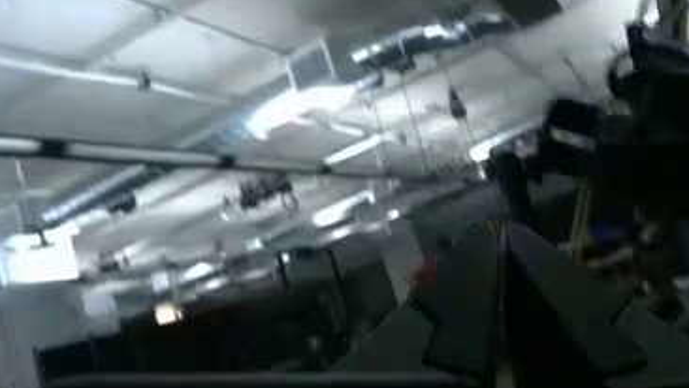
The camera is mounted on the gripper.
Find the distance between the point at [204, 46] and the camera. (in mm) Estimated at 3460 millimetres.
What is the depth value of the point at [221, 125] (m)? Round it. It's 4.35 metres away.
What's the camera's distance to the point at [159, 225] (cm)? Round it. Roughly 545 centimetres.
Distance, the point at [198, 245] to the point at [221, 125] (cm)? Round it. That's roughly 143 centimetres.
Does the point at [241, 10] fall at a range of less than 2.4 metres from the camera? No.
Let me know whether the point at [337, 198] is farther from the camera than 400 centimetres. Yes.
